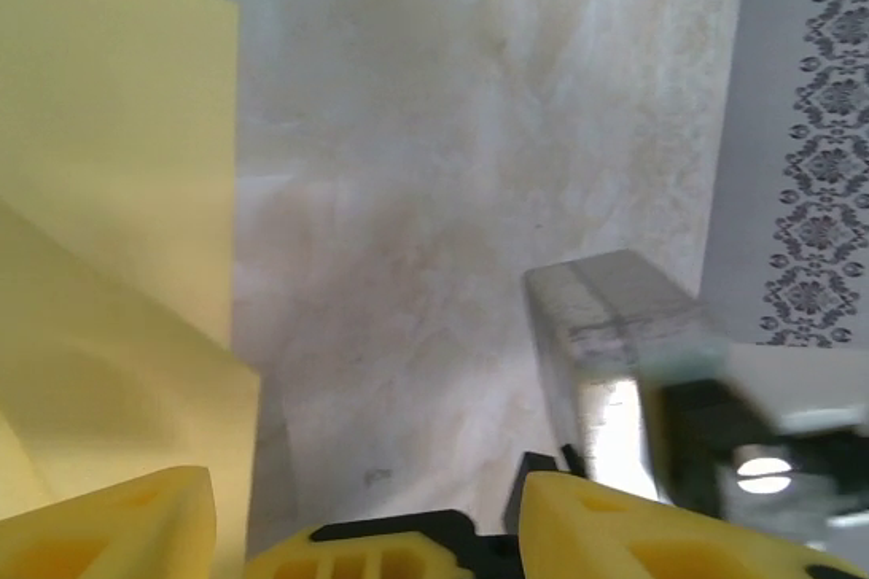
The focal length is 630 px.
**Whether the paper at [50, 94] is to the gripper's right. Return a boolean.**
false

**Say the depth of the paper at [50, 94].**
0.108 metres

**In the camera on the hand, the paper at [50, 94] is how much up or down from the gripper center line?**
0.052 metres up

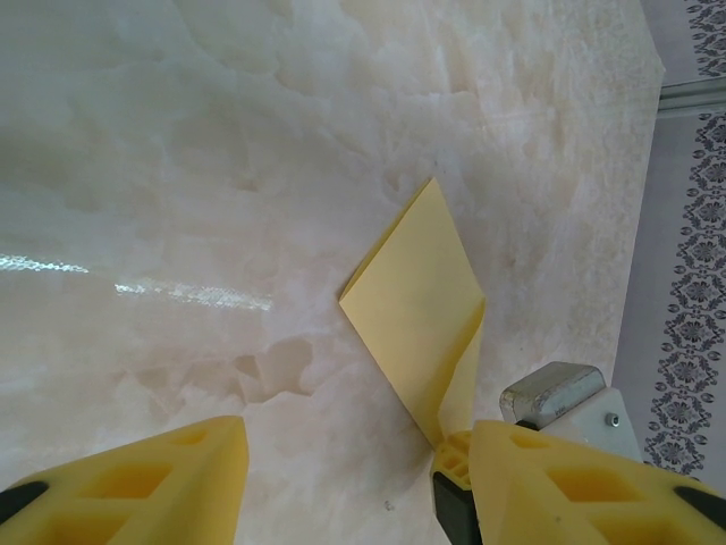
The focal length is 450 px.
**Whether the paper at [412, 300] is to the gripper's right. Return a boolean.**
true

**Say the depth of the paper.**
0.253 metres

